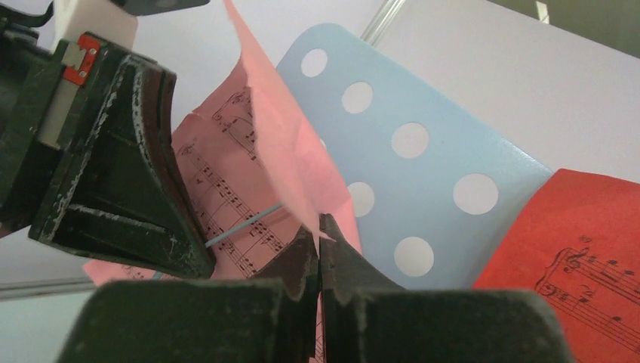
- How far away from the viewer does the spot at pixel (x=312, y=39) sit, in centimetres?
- Roughly 21.1 cm.
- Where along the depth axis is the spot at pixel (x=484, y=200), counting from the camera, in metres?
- Roughly 0.151 m.
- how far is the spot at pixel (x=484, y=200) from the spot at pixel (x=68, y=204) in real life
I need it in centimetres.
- Roughly 19.5 cm.
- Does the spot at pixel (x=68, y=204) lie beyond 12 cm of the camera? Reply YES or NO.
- YES.
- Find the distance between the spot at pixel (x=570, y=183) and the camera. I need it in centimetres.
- Roughly 13.4 cm.
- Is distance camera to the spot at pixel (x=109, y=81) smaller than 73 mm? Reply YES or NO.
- NO.
